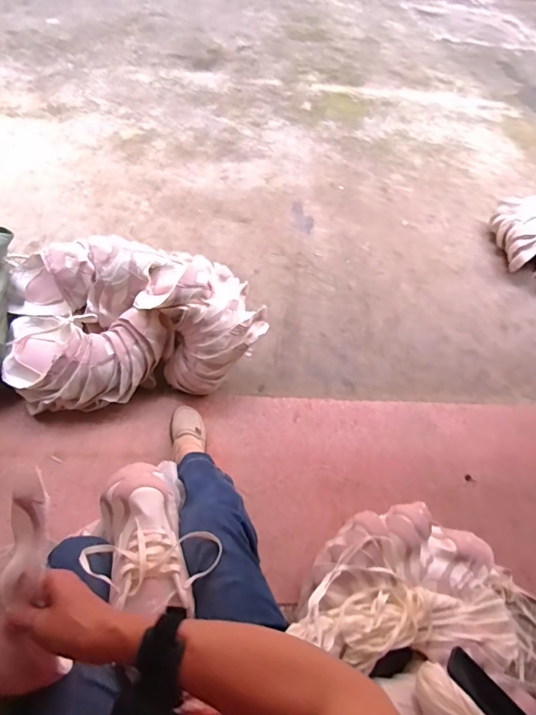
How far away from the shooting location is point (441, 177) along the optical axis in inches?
88.08

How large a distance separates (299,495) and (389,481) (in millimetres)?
253

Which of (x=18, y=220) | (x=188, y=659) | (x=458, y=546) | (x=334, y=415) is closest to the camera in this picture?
(x=188, y=659)

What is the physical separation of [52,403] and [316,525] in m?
0.70

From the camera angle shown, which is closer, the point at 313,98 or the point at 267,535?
the point at 267,535

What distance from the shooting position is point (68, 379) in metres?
0.97

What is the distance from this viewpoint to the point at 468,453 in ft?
4.16

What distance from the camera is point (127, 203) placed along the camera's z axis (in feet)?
5.48

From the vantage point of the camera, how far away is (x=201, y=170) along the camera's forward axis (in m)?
1.94

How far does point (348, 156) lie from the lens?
7.219 ft

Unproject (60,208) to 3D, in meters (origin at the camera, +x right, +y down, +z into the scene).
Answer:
(-0.749, -0.536, 1.501)

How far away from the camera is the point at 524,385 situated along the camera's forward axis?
1.48 metres

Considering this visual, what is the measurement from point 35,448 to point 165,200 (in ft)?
3.80

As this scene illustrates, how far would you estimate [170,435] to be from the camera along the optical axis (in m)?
1.07

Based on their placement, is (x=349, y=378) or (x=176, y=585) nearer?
(x=176, y=585)

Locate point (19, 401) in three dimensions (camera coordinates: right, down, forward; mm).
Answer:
(-622, 110, 1027)

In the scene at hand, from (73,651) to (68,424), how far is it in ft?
2.49

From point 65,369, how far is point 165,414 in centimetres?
27.3

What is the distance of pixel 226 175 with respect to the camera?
1.93m

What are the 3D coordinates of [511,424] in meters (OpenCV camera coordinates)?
(0.702, 0.196, 1.350)

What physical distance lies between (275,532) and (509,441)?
28.97 inches

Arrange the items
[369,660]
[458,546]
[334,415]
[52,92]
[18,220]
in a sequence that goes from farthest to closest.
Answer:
[52,92]
[18,220]
[334,415]
[458,546]
[369,660]

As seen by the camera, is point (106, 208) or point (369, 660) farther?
point (106, 208)
